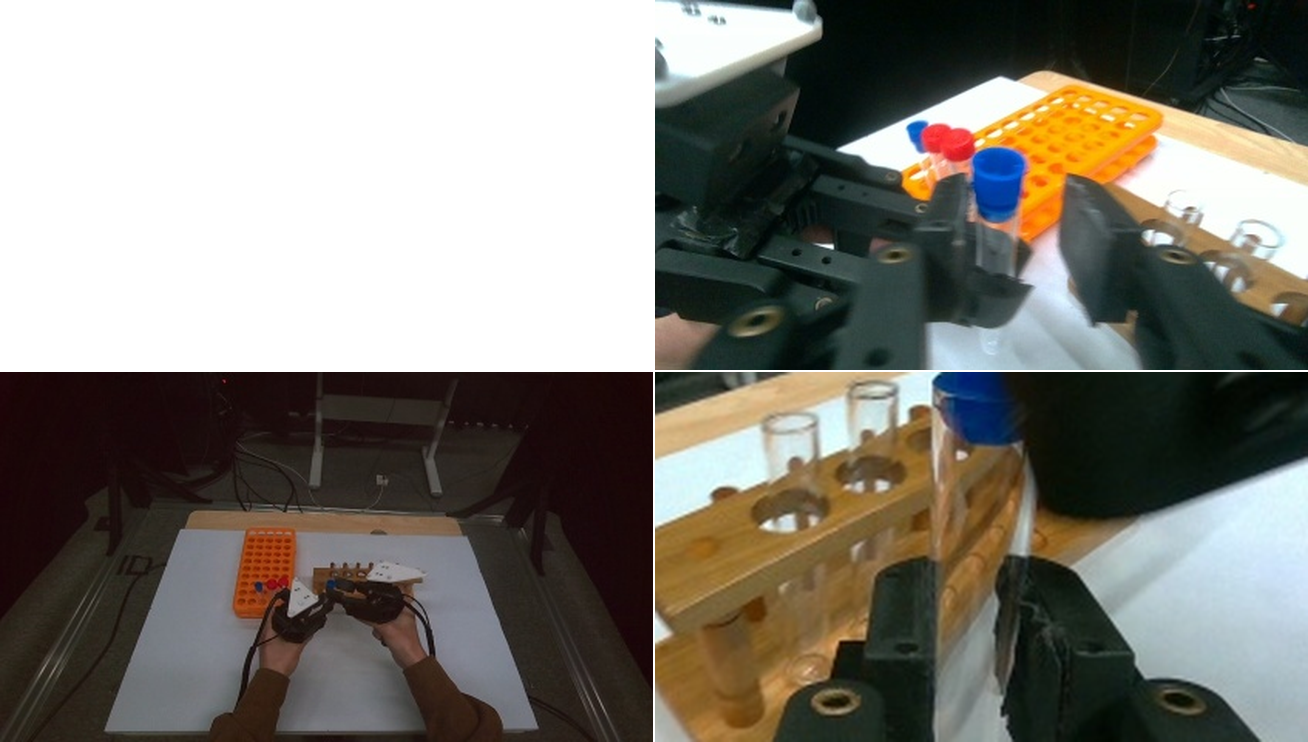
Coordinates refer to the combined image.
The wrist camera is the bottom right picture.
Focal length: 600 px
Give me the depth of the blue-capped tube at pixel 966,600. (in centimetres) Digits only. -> 7.5
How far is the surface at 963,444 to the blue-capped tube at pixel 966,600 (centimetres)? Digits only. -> 2.0
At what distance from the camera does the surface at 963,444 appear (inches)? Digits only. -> 2.5
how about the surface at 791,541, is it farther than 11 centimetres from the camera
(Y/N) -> Y
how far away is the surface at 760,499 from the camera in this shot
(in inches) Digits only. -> 6.7
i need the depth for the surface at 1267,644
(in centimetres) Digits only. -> 26.6
